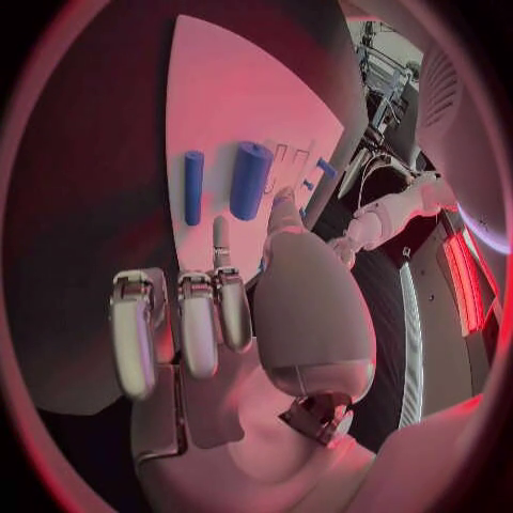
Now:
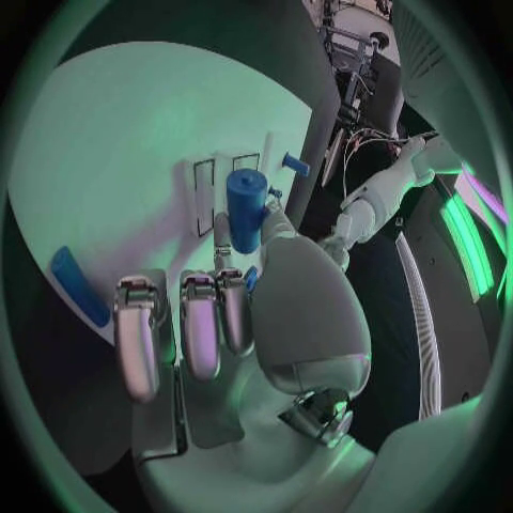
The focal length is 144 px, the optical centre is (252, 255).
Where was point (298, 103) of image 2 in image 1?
[335, 121]
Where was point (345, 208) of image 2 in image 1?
[357, 217]
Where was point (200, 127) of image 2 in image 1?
[282, 122]
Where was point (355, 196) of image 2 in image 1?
[367, 208]
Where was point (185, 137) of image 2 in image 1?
[273, 125]
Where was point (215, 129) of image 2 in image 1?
[288, 127]
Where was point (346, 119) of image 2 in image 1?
[370, 140]
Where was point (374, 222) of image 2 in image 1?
[380, 234]
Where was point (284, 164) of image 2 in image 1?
[318, 164]
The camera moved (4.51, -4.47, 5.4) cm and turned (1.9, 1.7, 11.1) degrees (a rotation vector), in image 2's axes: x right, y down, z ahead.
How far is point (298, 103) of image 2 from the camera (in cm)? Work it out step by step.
In image 1: (335, 121)
Lens distortion: too large to triangulate
Depth by eye: about 17.4 cm
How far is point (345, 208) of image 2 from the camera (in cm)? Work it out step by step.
In image 1: (357, 217)
Lens distortion: too large to triangulate
Depth by eye: about 33.8 cm
